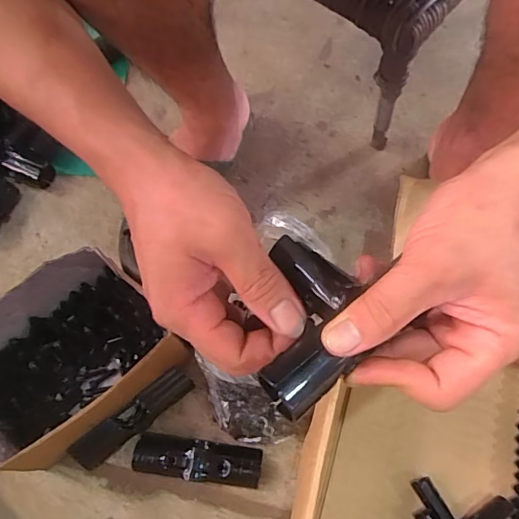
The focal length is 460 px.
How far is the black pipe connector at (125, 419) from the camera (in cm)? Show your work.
Endpoints: (76, 463), (189, 376)
Actual size ≈ 15.0 cm
Apparent size = √((189 − 76)² + (463 − 376)²) = 143 px
Distance from the camera = focal length × actual size ÷ apparent size = 460 × 15.0 ÷ 143 = 48.3 cm
